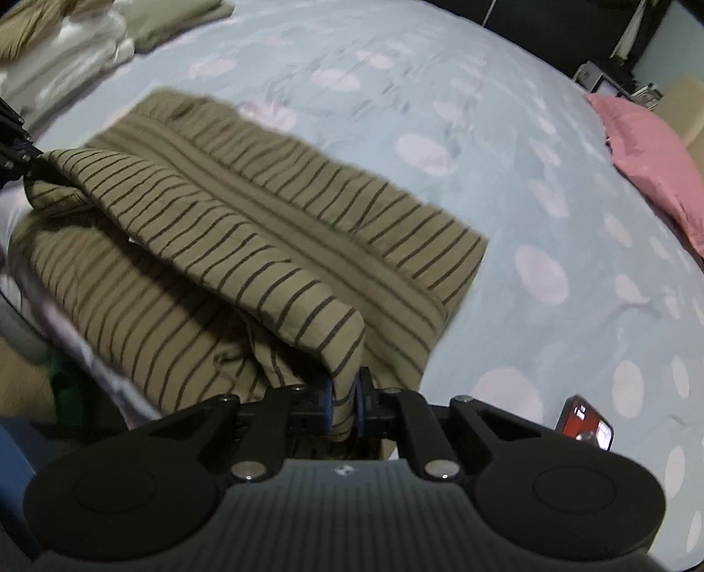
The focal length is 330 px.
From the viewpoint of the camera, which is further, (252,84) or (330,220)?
(252,84)

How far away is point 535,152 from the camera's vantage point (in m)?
0.436

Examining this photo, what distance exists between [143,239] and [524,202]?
1.270ft

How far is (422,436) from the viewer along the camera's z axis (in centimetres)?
7.0

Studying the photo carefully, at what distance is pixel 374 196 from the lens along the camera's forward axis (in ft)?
0.800

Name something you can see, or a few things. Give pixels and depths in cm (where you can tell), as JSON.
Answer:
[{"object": "phone", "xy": [587, 425], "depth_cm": 20.9}, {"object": "pink pillow", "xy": [651, 167]}, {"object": "brown striped shirt", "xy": [246, 229], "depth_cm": 15.7}]

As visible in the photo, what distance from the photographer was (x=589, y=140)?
23.14 inches

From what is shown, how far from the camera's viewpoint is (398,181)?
0.308 m

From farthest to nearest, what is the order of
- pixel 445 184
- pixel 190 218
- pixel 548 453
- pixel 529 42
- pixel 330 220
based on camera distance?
pixel 529 42, pixel 445 184, pixel 330 220, pixel 190 218, pixel 548 453

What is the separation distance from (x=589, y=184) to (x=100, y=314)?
0.675 m

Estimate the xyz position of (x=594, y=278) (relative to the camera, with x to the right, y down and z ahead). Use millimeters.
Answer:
(292, -22, 318)

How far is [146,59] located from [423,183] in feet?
1.652

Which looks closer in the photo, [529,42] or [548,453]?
[548,453]

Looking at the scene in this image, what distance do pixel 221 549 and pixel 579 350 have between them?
329 mm

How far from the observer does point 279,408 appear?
0.275 feet

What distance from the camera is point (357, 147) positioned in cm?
32.2

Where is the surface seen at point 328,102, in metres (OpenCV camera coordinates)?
(-0.027, -0.239, 0.359)

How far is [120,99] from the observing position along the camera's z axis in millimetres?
302
